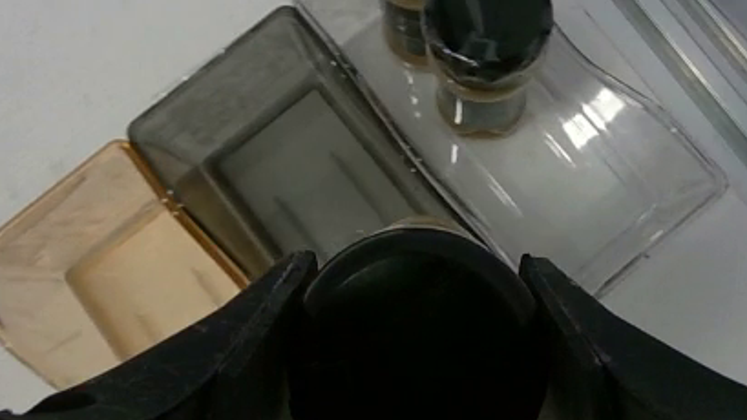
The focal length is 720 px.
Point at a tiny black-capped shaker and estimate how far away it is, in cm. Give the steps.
Location: (488, 6)
Edge pixels: (428, 43), (545, 43)
Apparent size = 545 - 428 = 117 px
Real size ≈ 3.6 cm
Distance = focal length · real size / apparent size = 720 · 3.6 / 117 = 22.2 cm
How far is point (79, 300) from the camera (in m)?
0.320
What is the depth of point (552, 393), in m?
0.106
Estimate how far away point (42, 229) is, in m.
0.273
